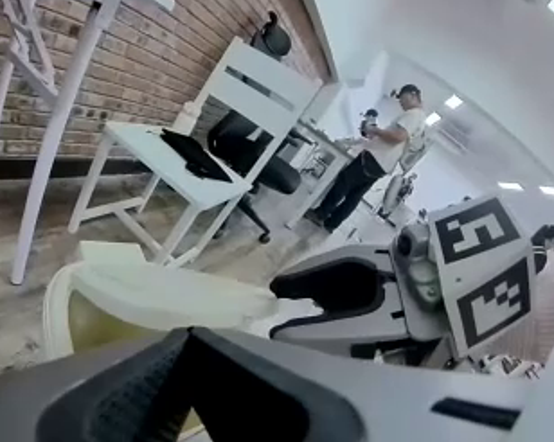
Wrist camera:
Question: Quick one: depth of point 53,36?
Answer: The depth is 51.1 cm.

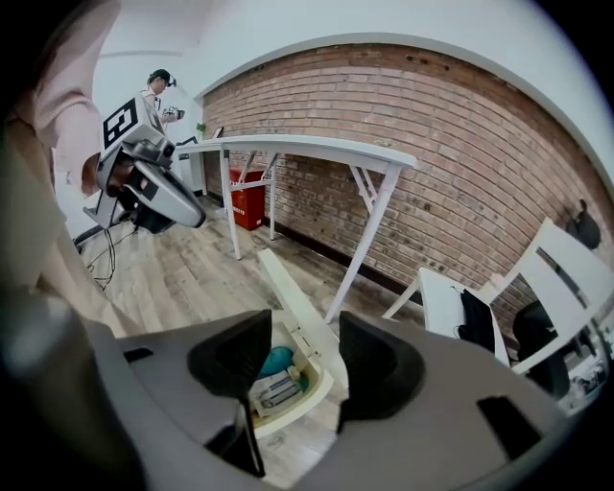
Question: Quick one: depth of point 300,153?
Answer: The depth is 38.9 cm.

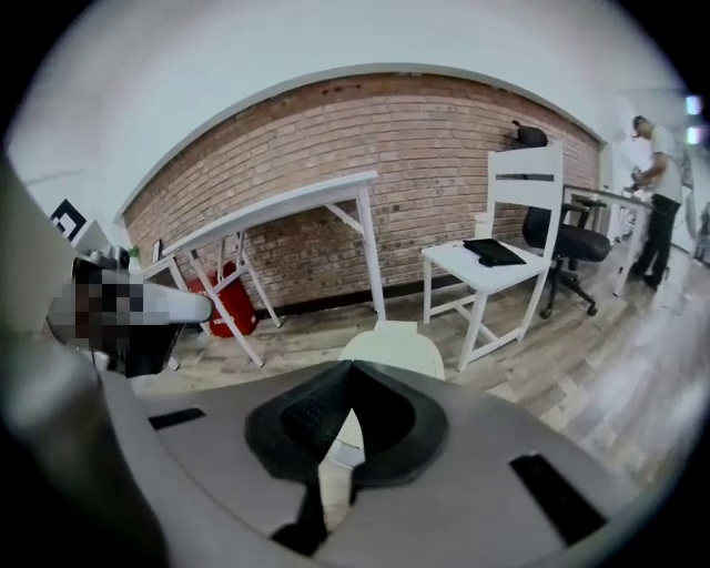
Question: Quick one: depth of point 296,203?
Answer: The depth is 47.0 cm.

